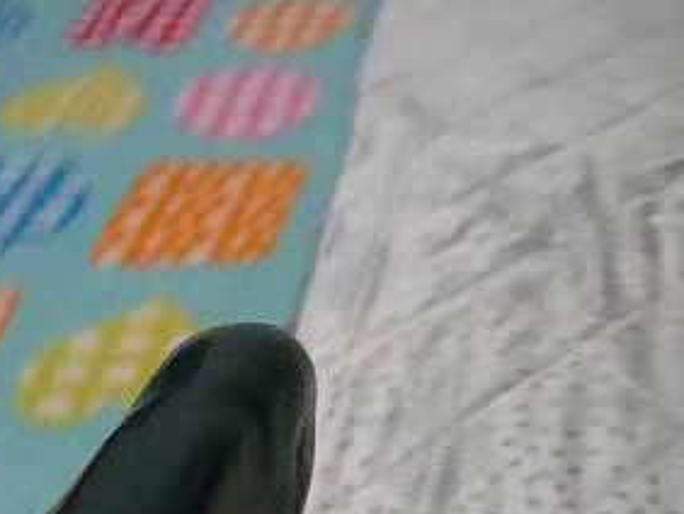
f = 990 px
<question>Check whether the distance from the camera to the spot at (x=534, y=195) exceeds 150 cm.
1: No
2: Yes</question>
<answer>1</answer>
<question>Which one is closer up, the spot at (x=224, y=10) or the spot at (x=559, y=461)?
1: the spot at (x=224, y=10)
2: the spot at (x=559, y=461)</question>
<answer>2</answer>
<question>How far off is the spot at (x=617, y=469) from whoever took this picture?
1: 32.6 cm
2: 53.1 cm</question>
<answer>2</answer>
